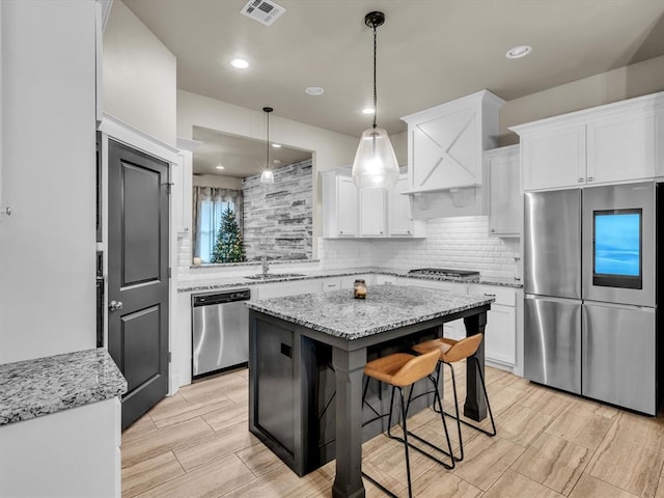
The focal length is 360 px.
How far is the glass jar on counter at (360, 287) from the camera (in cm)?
268.8
